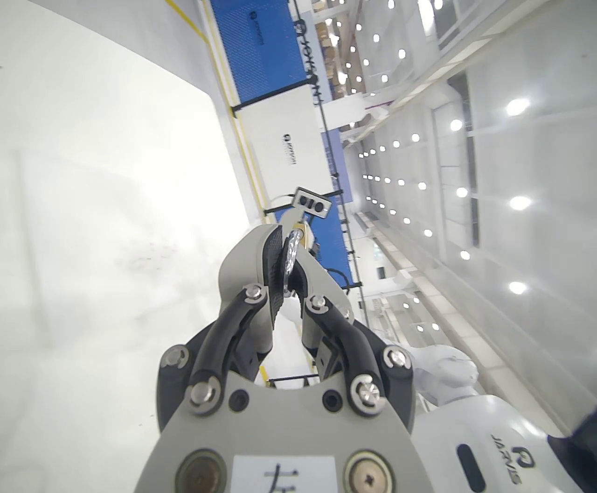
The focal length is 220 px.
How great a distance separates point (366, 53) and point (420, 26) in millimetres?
3486

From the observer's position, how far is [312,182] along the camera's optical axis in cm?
286.3

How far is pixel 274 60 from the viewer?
2405 mm

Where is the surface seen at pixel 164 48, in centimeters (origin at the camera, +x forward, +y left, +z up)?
(154.8, 93.0, 146.7)

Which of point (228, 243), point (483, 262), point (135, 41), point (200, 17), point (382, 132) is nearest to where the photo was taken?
point (228, 243)

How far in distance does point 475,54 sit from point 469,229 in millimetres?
5092

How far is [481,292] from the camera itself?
7.50m

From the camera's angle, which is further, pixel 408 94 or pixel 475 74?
pixel 408 94

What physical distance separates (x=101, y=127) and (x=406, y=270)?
34.729ft

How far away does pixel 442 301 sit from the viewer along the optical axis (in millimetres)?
8631

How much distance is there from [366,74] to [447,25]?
14.752ft

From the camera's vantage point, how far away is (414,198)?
9523mm

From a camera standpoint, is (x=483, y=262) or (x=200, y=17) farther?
(x=483, y=262)

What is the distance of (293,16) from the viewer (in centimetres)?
223.8

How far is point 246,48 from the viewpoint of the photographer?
2.38m

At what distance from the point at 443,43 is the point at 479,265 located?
6909 millimetres

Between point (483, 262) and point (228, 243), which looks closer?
point (228, 243)

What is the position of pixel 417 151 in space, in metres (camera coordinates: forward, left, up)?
(8.691, -5.057, 3.784)

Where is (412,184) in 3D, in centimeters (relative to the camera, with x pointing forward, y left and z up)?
(948.5, -525.7, 265.3)

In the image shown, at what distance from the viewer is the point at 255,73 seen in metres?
2.47

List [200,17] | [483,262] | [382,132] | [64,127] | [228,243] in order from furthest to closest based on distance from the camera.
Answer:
1. [382,132]
2. [483,262]
3. [200,17]
4. [228,243]
5. [64,127]

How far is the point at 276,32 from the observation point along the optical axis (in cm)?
230.3

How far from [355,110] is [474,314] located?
28.609 ft
